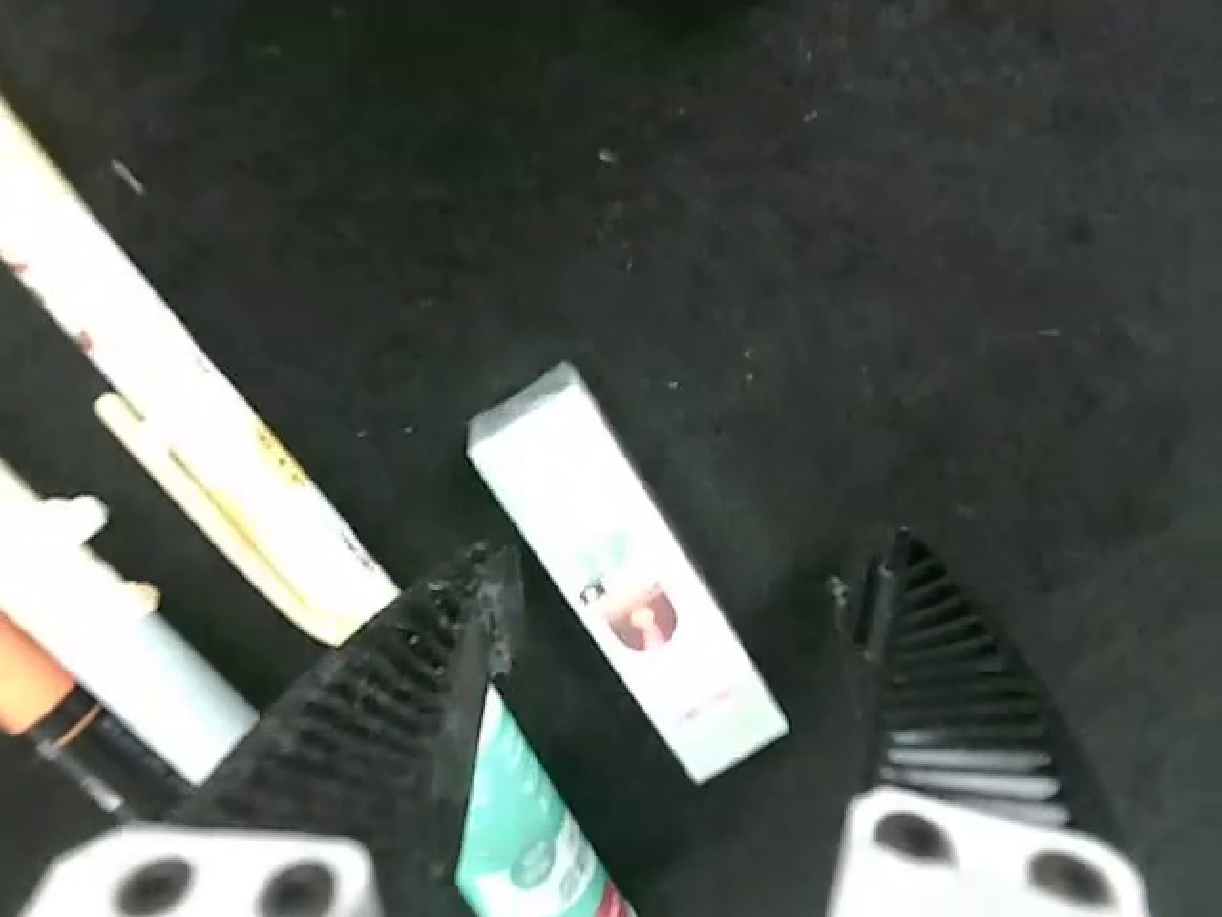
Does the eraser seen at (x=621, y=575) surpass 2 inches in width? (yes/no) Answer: No
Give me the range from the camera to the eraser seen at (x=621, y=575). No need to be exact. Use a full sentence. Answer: In camera coordinates, the eraser seen at (x=621, y=575) has a depth of 12 centimetres.
